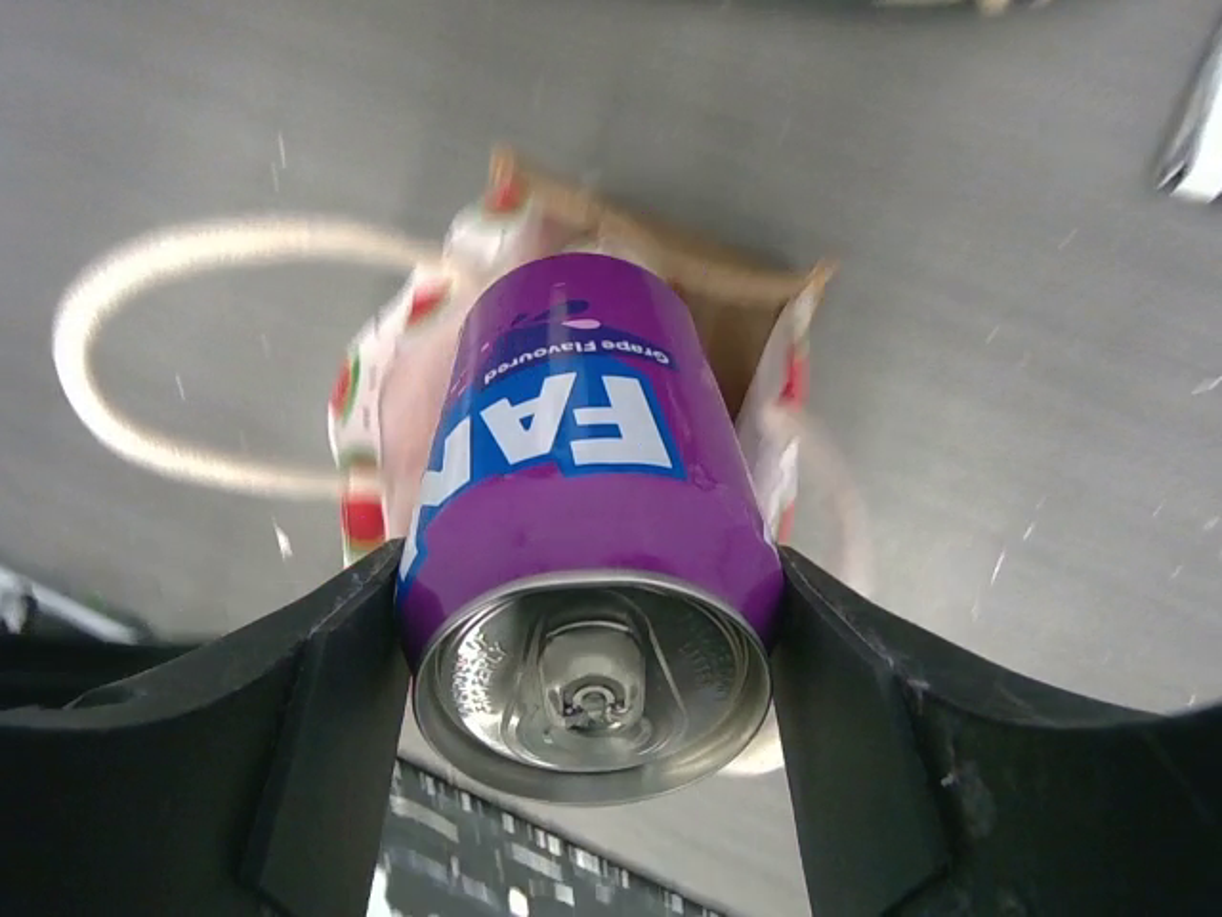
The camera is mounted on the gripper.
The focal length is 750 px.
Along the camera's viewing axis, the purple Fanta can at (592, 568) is 100 millimeters out.
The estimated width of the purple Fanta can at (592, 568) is 57 millimeters.
